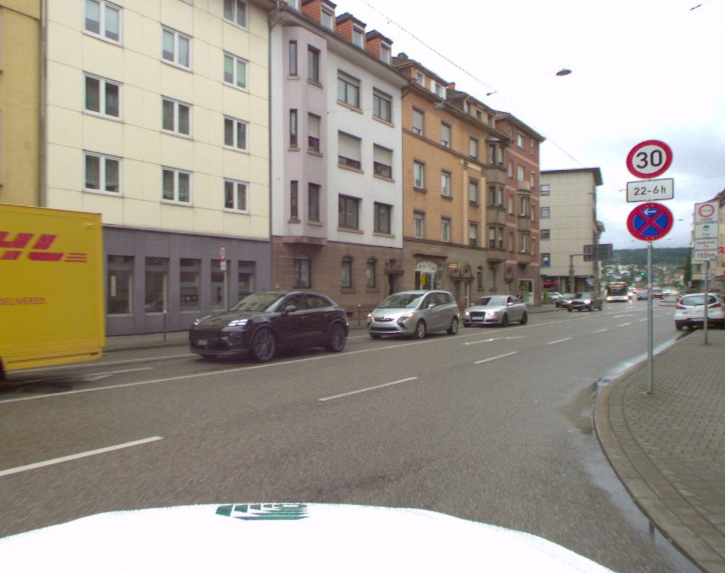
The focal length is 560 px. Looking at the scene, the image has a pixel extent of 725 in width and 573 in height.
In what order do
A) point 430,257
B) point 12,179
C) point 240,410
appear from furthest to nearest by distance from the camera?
point 430,257, point 12,179, point 240,410

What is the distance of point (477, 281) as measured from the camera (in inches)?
1793

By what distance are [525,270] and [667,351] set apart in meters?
39.9

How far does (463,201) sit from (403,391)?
35.8 meters

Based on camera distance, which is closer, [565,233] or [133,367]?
[133,367]

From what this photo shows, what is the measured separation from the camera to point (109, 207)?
17.7m

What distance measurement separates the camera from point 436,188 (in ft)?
130

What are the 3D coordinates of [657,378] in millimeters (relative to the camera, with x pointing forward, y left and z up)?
(10913, -4976, -1585)

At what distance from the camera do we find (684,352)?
625 inches

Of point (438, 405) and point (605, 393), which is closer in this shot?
point (438, 405)

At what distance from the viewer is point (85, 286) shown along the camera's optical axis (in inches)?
337

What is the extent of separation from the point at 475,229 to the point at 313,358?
34.8 meters

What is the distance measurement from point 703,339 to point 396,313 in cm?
929

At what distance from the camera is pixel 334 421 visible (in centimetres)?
687

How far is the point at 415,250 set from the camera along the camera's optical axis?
36.9 metres

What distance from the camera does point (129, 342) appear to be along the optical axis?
1688 cm

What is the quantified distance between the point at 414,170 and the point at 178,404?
3094cm

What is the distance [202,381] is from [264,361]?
302 centimetres

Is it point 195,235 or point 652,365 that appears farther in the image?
point 195,235

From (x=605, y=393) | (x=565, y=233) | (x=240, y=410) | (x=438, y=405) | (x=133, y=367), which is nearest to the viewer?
(x=240, y=410)

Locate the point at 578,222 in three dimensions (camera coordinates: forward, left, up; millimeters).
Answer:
(82775, -28157, 8447)

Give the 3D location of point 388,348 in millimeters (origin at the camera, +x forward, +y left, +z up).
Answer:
(15840, -615, -1666)

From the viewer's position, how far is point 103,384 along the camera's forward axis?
8.81 m
